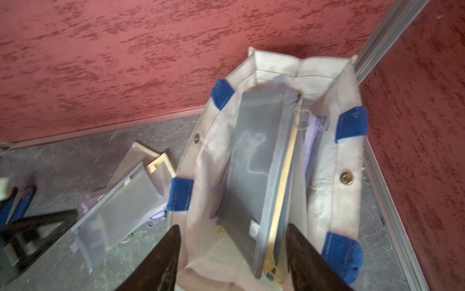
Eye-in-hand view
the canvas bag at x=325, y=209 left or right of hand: Right.
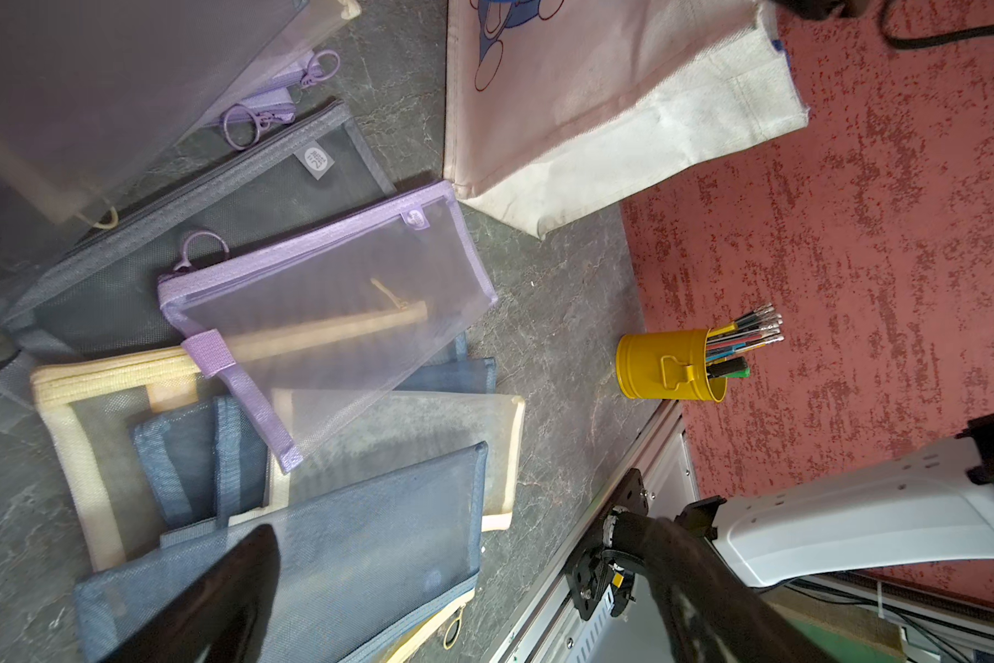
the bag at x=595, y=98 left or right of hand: Right.
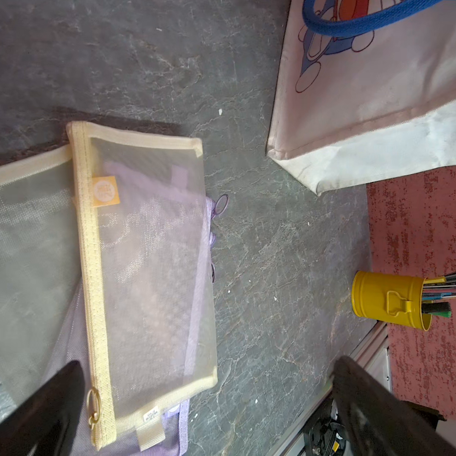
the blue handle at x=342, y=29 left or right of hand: Right.
